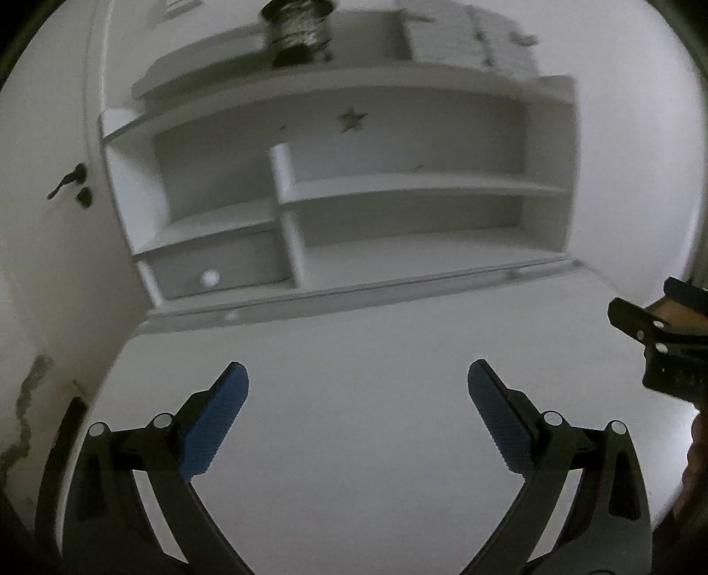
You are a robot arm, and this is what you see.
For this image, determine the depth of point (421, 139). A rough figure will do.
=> 0.44 m
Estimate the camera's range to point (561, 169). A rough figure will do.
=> 0.37 m
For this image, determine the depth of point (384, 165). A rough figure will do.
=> 0.46 m
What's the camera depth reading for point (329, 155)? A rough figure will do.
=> 0.44 m
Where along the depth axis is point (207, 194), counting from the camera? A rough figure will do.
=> 0.45 m
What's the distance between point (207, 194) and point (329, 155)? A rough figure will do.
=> 0.25 m
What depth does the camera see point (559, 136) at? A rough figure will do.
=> 0.34 m
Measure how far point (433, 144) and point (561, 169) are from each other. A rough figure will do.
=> 0.27 m
